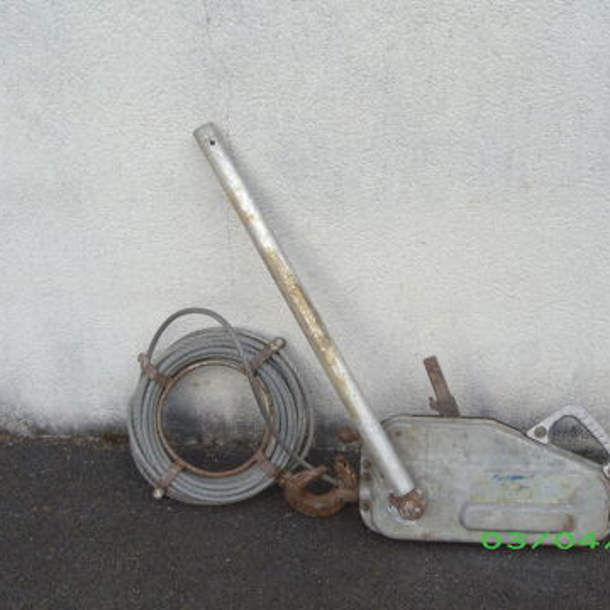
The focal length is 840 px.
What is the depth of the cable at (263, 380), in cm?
150.5
